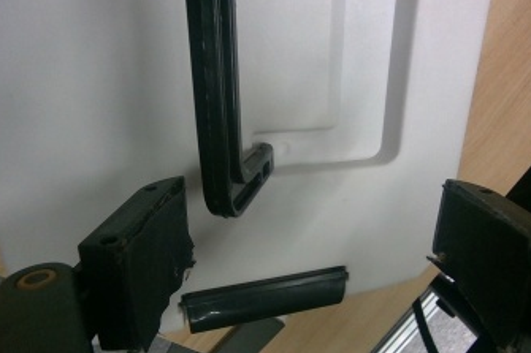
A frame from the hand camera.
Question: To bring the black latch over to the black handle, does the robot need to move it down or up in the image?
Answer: up

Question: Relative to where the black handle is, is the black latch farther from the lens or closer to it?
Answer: farther

